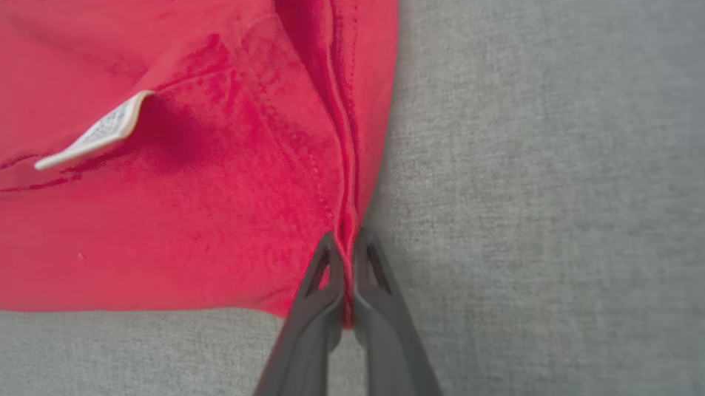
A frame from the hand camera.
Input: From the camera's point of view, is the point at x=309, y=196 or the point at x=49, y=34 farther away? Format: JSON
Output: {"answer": "point at x=49, y=34"}
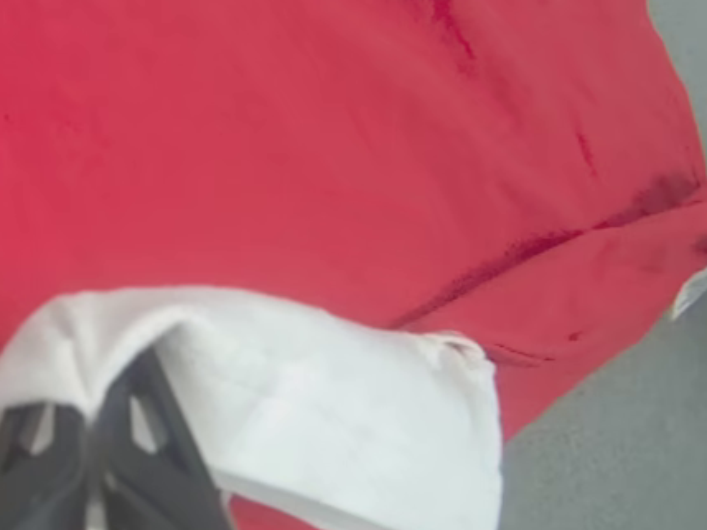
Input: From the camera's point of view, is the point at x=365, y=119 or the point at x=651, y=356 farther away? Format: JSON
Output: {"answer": "point at x=651, y=356"}
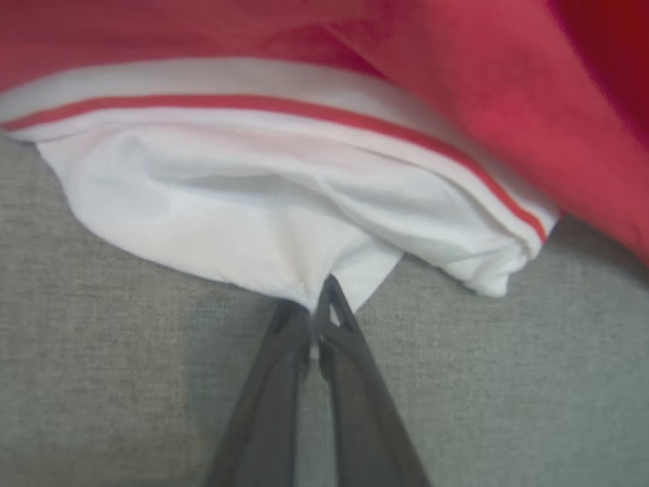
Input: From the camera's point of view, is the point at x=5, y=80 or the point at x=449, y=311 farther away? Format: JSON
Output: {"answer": "point at x=449, y=311"}
